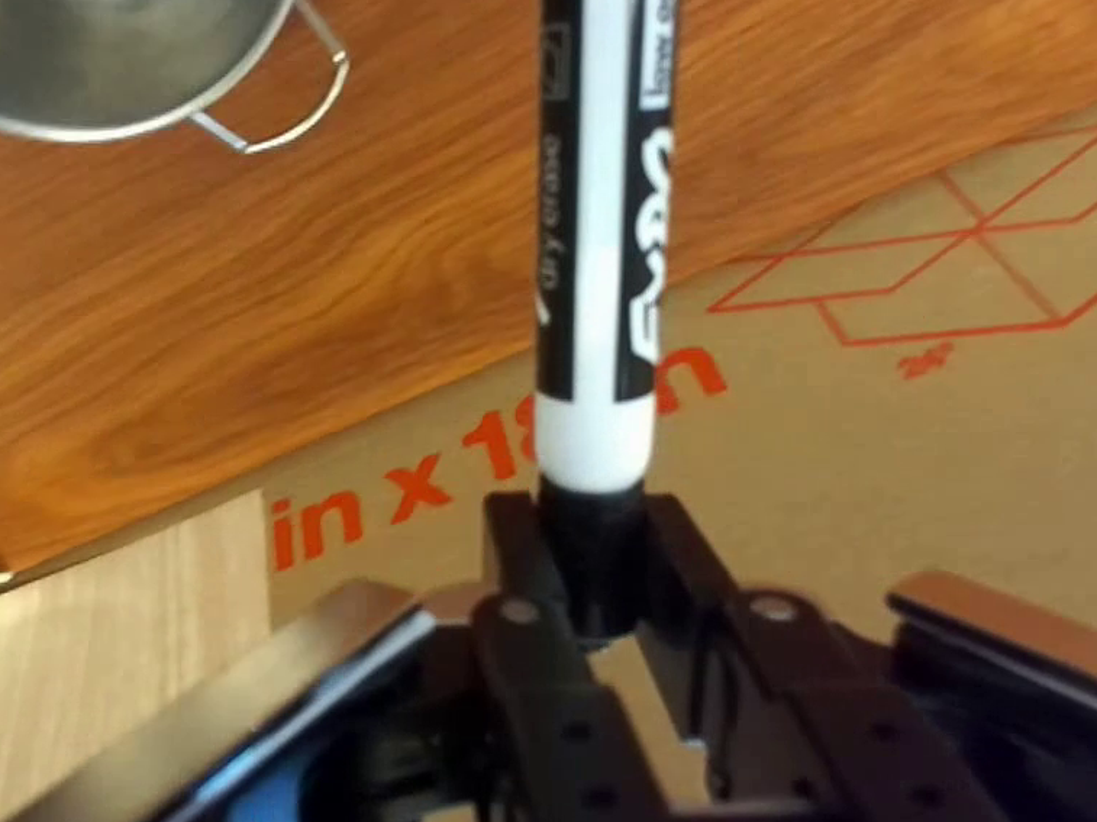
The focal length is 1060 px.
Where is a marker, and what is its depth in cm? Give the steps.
Location: (577, 318)
Edges: (539, 250), (663, 252)
Apparent size = √((663 − 539)² + (252 − 250)²) = 124 px
True size ≈ 1.6 cm
Depth = focal length × true size ÷ apparent size = 1060 × 1.6 ÷ 124 = 13.7 cm
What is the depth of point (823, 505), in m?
0.278
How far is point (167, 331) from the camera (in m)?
0.333
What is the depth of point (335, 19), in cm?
27.2
